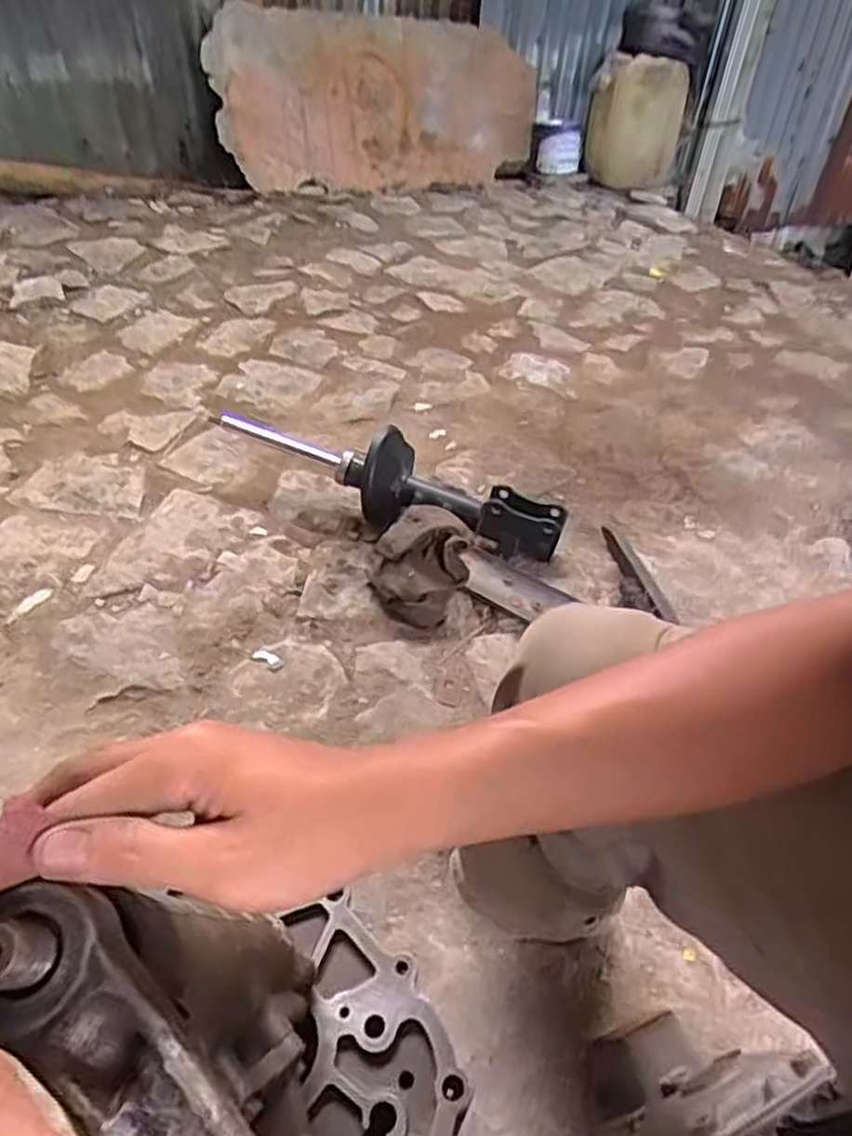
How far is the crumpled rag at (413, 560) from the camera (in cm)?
106.1
